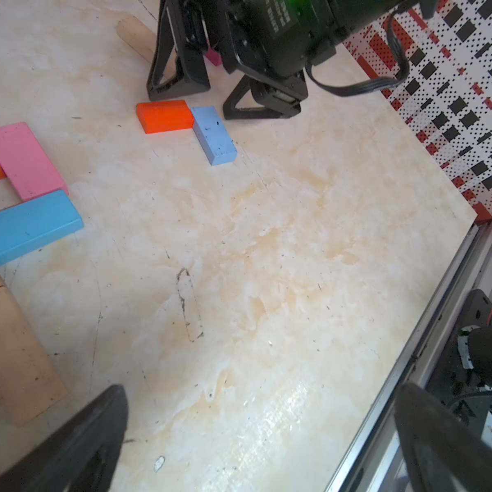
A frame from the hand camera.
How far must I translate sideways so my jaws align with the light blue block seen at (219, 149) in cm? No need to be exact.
4 to the left

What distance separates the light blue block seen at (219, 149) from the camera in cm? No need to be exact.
28

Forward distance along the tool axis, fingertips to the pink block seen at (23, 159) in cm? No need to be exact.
15

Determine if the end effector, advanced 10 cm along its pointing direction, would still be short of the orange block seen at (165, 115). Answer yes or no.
yes

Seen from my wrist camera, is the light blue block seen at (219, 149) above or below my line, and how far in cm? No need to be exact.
4 up

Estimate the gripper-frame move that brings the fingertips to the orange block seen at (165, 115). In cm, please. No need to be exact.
10 to the left, then 7 up, then 24 forward

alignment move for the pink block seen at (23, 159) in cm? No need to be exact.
18 to the left, then 5 up

